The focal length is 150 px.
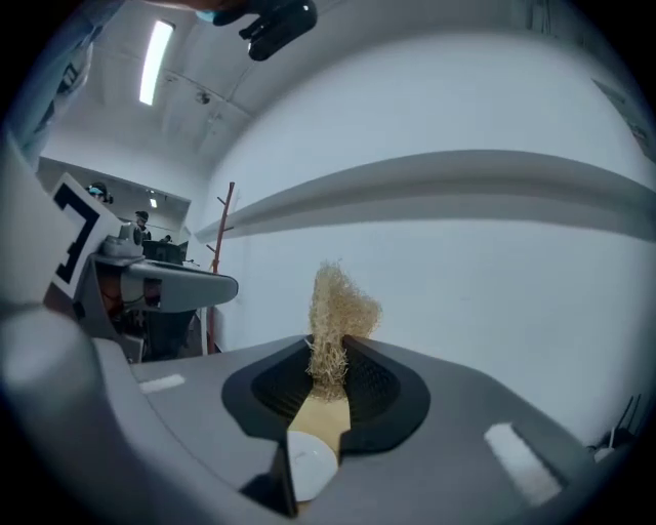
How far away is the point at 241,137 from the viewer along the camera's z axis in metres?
1.500

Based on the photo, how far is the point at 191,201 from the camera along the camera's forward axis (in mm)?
2089

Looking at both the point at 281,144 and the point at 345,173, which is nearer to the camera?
the point at 345,173

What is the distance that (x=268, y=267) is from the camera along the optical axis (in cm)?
93.1

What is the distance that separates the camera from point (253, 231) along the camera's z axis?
3.648 feet

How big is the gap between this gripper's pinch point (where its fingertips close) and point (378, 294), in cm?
46.4

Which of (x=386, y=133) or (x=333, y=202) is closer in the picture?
(x=386, y=133)

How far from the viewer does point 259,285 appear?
0.956m

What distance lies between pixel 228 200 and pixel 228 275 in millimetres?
684

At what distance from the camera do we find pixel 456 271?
1.292 ft

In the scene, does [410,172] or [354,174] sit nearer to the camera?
[410,172]

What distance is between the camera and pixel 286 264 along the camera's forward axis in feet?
2.729

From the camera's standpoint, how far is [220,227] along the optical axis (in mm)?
1013

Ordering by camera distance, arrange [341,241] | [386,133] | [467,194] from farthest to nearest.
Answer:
[341,241], [386,133], [467,194]

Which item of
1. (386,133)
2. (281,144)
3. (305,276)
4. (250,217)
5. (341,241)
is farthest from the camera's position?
(250,217)

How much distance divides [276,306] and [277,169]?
0.784 m

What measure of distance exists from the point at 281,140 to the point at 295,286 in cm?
92.7

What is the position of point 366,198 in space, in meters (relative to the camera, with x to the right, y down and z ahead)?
(0.149, -0.257, 0.610)

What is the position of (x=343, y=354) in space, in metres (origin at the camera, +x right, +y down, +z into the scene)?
(0.009, 0.061, 0.091)

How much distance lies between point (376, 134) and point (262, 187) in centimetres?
69.8

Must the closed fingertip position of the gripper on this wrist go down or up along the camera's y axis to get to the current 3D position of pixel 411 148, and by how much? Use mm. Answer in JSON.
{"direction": "up", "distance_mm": 400}

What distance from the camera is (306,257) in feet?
2.468

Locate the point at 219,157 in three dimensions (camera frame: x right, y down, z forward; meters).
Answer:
(-1.910, -1.775, 2.041)

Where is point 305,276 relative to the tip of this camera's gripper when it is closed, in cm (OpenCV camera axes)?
(-11.2, 2.5, 63.1)

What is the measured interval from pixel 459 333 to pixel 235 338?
1465 millimetres

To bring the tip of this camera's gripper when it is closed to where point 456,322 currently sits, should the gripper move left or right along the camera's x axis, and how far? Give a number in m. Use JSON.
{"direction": "right", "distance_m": 0.383}

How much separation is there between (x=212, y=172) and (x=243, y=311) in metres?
2.575
